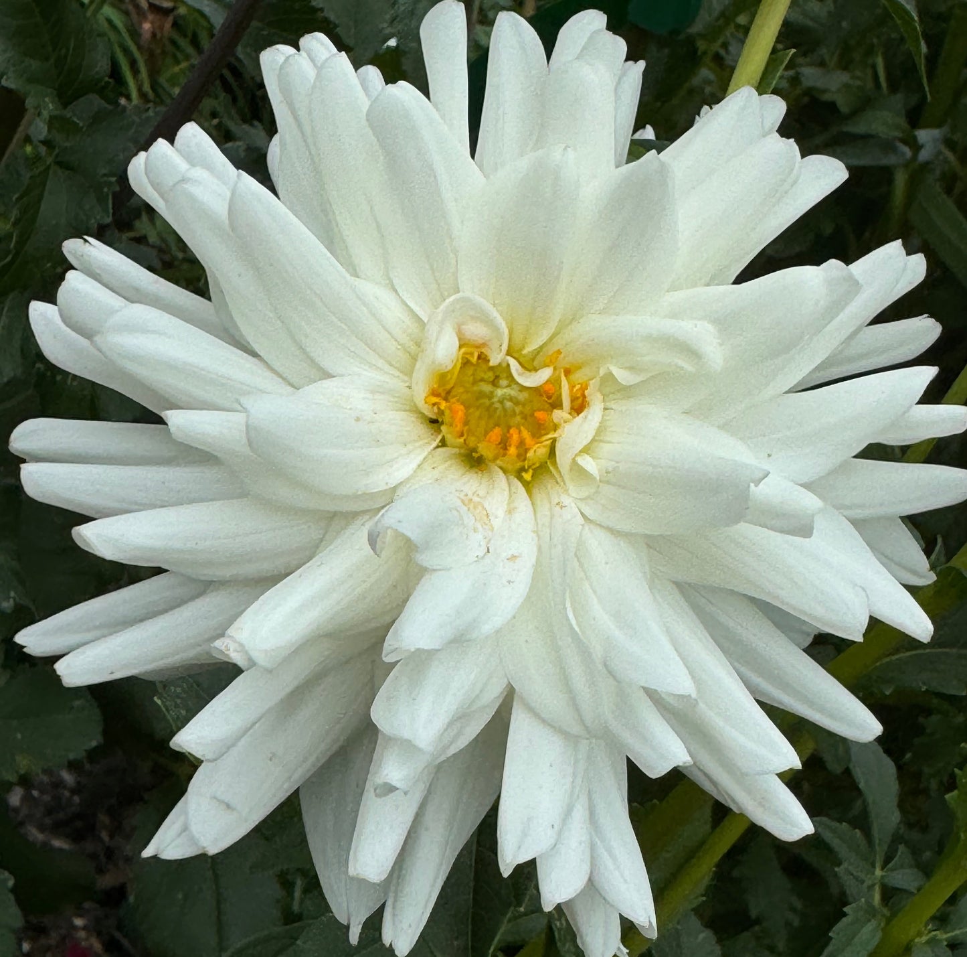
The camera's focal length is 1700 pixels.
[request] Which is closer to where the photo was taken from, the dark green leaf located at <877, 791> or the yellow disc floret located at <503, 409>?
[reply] The yellow disc floret
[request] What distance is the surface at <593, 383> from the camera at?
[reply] 9.7 inches
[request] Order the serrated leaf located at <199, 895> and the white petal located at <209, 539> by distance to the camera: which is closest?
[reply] The white petal
